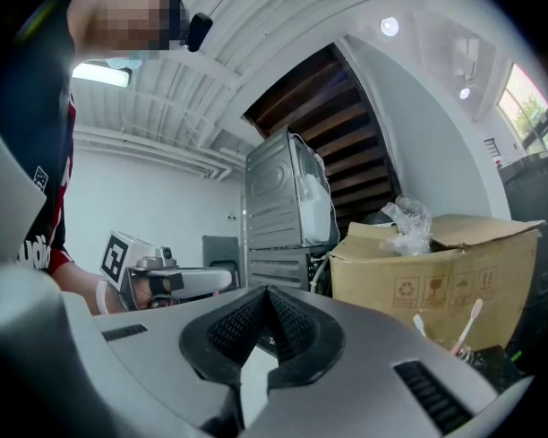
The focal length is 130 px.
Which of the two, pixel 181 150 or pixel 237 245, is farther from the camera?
pixel 237 245

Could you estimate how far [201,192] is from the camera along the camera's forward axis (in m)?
2.22

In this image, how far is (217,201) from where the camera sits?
2.40 metres

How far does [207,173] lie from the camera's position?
2.24 meters

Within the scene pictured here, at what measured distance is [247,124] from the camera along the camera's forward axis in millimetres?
1462

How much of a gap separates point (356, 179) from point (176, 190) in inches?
107.96

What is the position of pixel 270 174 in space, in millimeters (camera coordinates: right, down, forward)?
(-21, -307, 900)

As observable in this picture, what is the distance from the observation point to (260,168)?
98.4 centimetres

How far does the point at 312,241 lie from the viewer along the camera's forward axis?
73.3 cm

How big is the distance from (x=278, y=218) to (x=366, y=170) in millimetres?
1565

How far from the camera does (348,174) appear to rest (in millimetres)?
1717

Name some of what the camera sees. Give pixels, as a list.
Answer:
- box (434, 262)

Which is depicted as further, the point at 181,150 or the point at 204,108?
the point at 181,150

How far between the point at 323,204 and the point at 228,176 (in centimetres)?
232.7

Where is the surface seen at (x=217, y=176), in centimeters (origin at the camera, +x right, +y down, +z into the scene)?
(-108.0, -80.1, 239.6)

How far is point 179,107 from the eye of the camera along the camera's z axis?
112.4 centimetres

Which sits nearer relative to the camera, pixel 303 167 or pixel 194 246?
pixel 303 167

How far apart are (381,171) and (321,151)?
81.8 cm
